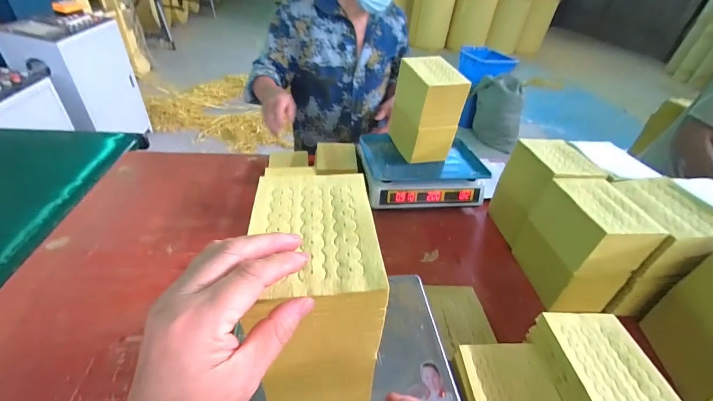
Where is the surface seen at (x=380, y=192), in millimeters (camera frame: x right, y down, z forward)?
(61, -21, 786)

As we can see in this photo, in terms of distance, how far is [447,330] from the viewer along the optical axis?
1.895 ft

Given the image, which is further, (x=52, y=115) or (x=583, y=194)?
(x=52, y=115)

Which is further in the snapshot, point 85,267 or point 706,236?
point 85,267

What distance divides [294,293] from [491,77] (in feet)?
9.240

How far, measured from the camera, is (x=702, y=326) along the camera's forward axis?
513 millimetres

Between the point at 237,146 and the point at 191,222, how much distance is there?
6.587 feet

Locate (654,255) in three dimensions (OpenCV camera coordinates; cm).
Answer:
(51.1, 9.3, 53.7)

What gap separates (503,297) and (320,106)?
806mm

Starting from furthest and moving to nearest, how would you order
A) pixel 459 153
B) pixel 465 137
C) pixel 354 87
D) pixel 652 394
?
pixel 465 137 > pixel 354 87 > pixel 459 153 > pixel 652 394

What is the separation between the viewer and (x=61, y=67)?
5.564 ft

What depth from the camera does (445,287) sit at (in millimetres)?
643

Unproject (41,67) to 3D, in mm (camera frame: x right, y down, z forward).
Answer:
(-1739, -735, 1731)

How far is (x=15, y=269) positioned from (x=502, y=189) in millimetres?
1054

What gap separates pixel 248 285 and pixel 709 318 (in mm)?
718

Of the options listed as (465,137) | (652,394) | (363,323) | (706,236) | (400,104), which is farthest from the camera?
(465,137)

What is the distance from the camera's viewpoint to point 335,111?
1.060m

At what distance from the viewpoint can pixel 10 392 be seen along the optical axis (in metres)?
0.464

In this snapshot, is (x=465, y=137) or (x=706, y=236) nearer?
(x=706, y=236)

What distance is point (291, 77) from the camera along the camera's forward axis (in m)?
1.061

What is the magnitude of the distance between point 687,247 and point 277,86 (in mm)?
1043

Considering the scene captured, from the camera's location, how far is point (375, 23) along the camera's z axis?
1003 mm

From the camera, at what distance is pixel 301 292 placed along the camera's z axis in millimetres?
239
